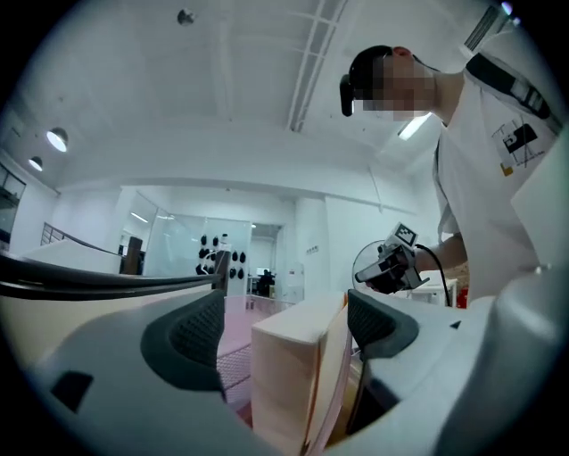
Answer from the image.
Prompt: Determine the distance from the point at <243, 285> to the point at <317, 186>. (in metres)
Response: 2.683 metres

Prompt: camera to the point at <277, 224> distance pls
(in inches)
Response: 141.0 inches

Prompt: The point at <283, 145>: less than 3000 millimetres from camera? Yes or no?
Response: yes

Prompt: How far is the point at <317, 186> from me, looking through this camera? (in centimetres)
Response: 178.0 centimetres

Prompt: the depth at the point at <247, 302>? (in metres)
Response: 0.367 metres

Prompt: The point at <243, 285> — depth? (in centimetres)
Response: 299.1 centimetres

